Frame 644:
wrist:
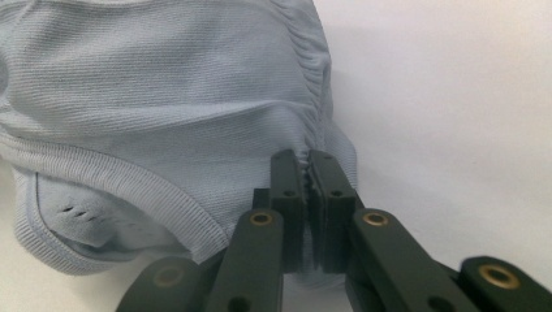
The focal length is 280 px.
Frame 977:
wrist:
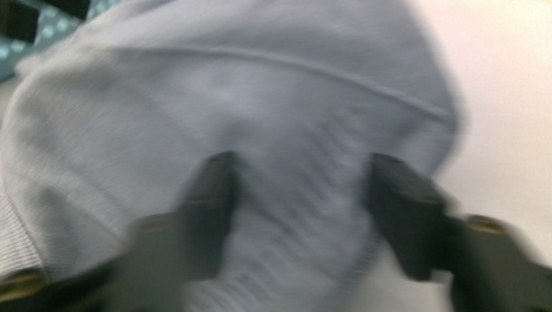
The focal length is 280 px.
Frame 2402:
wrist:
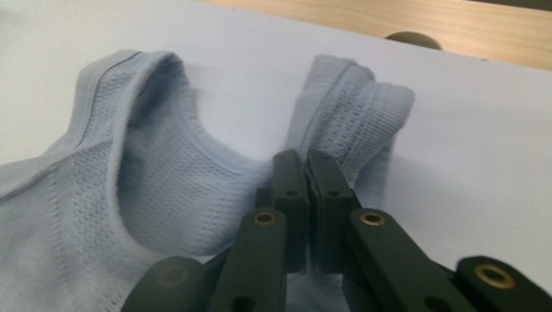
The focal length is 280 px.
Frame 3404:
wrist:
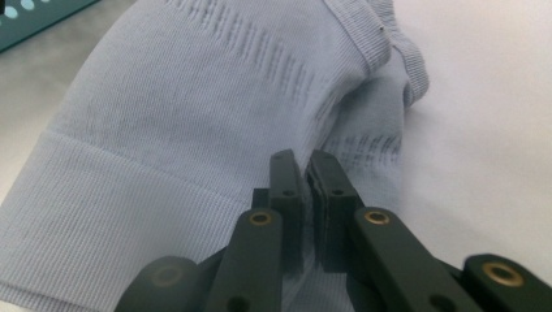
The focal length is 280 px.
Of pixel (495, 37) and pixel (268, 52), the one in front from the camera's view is pixel (268, 52).
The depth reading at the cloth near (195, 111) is 11.1 cm.
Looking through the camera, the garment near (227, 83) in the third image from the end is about 10.1 cm away.
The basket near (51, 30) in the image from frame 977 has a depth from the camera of 28.9 cm.
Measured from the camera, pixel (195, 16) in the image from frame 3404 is 12.3 cm away.
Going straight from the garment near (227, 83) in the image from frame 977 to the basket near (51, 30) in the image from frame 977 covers 30.2 cm.
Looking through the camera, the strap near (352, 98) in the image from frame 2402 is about 11.4 cm away.
